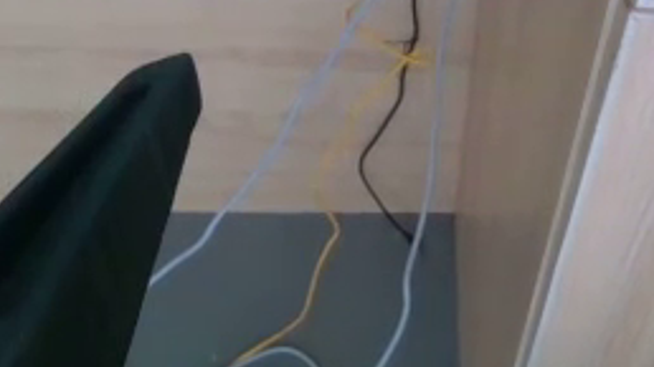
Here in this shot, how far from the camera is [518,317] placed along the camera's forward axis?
55.9cm

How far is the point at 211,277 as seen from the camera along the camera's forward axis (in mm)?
1190

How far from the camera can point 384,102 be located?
3.456 ft

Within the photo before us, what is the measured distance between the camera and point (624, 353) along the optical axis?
0.540 m

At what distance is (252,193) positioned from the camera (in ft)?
3.995

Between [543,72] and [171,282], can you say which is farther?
[171,282]

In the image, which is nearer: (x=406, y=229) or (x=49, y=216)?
(x=49, y=216)

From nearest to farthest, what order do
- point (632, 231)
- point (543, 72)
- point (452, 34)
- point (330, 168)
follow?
point (632, 231) < point (543, 72) < point (452, 34) < point (330, 168)

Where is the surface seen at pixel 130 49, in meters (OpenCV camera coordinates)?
(-0.222, -0.154, 1.033)

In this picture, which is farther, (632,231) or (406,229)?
(406,229)

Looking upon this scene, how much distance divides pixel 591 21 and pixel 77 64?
2.654ft

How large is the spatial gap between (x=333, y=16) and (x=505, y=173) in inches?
15.27

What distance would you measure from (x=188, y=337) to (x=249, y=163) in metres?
0.233

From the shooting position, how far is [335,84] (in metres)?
1.039

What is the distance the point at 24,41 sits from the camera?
1.039 m

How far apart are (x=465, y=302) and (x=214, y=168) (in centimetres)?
38.9

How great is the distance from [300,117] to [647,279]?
0.669m

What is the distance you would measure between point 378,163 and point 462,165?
0.478ft

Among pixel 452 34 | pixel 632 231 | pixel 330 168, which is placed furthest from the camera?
pixel 330 168

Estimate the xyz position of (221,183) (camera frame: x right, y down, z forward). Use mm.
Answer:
(-137, 2, 1208)

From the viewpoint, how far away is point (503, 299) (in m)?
0.643

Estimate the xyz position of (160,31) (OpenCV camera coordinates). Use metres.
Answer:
(-0.183, -0.171, 1.004)

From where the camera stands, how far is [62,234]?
0.337 feet
